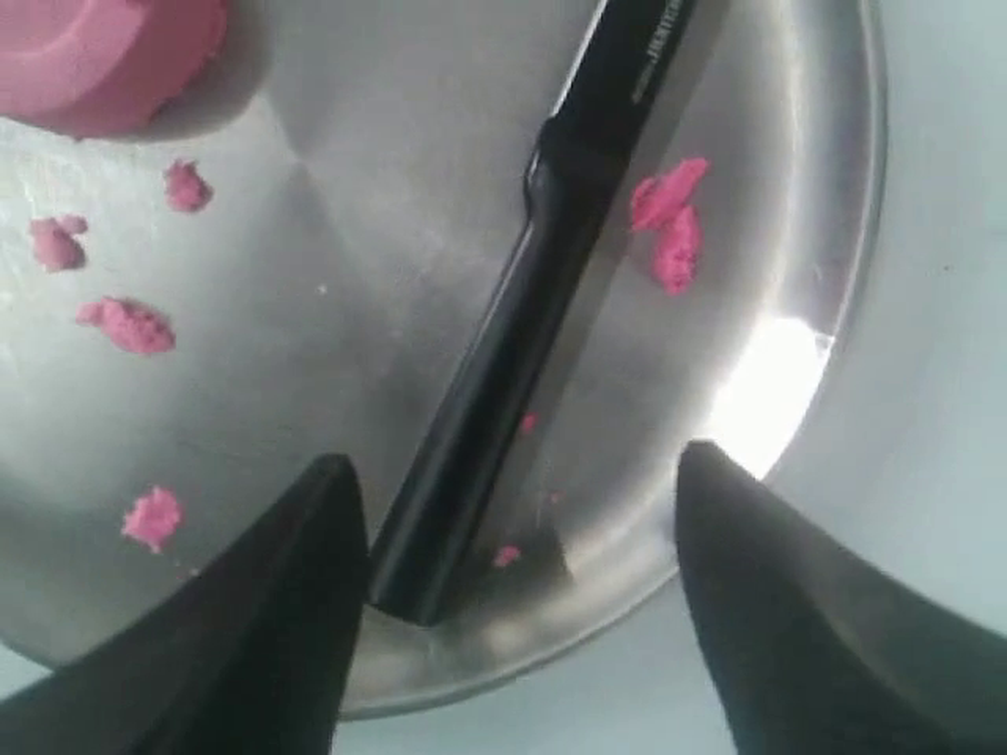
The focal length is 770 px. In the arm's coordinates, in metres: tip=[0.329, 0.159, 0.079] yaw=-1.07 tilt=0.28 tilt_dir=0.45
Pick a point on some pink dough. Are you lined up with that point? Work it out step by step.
Pink dough: pixel (131, 323)
Where the gripper would land: (491, 465)
Gap right in the picture ≈ -0.083 m
Gap up in the picture ≈ 0.029 m
Picture right, in the arm's axes = (cos(yaw), sin(yaw)) = (cos(-1.07), sin(-1.07)) = (0.480, -0.877)
Picture up, in the arm's axes = (-sin(yaw), cos(yaw)) = (0.877, 0.480)
Move = gap right × picture right + gap up × picture up = -0.083 × (0.480, -0.877) + 0.029 × (0.877, 0.480) = (-0.014, 0.087) m
Target = tip + move = (0.329, 0.159) + (-0.014, 0.087) = (0.315, 0.246) m
Length of the move = √((-0.014)² + 0.087²) = 0.088 m
Lined up (within 0.02 m)? 0.088 ≥ 0.02, so no
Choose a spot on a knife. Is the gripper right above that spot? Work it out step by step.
Knife: pixel (589, 137)
Where the gripper would land: (491, 465)
Gap right in the picture ≈ 0.021 m
Gap up in the picture ≈ 0.073 m
Picture right, in the arm's axes = (cos(yaw), sin(yaw)) = (cos(-1.07), sin(-1.07)) = (0.480, -0.877)
Picture up, in the arm's axes = (-sin(yaw), cos(yaw)) = (0.877, 0.480)
Move = gap right × picture right + gap up × picture up = 0.021 × (0.480, -0.877) + 0.073 × (0.877, 0.480) = (0.074, 0.017) m
Target = tip + move = (0.329, 0.159) + (0.074, 0.017) = (0.403, 0.176) m
Length of the move = √(0.074² + 0.017²) = 0.076 m
Lined up (within 0.02 m)? 0.076 ≥ 0.02, so no
